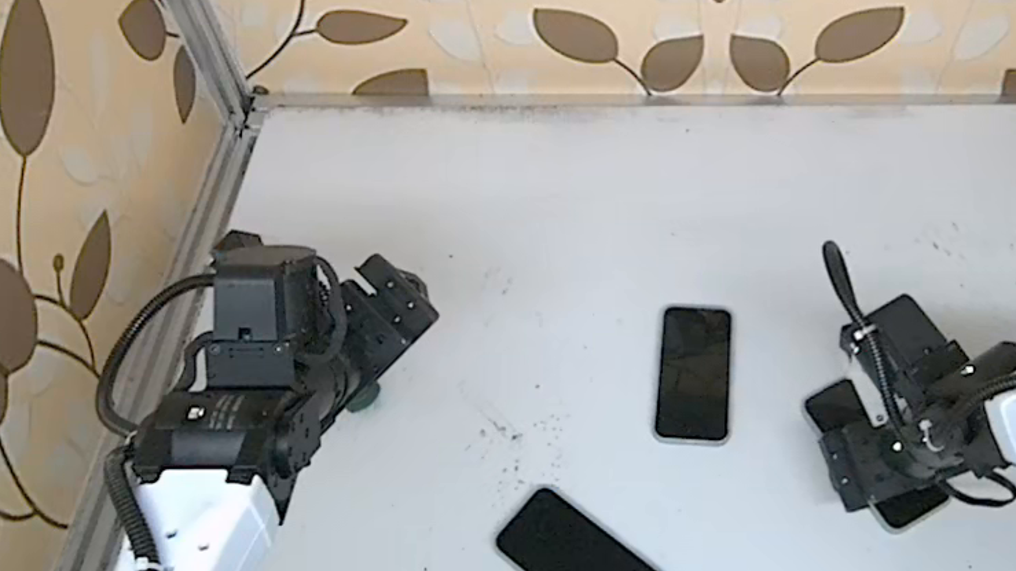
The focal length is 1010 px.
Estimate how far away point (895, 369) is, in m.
0.75
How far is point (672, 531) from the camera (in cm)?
89.7
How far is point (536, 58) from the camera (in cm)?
121.7
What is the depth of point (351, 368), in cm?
68.8
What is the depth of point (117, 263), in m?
1.01
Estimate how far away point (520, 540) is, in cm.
88.7
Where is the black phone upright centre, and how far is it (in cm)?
(693, 369), 98.7 cm
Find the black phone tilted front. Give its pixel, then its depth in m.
(590, 570), 0.869 m
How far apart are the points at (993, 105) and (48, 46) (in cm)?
101.7
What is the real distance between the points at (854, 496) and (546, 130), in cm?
58.2
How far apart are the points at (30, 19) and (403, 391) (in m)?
0.47
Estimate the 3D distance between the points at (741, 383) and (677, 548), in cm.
18.2
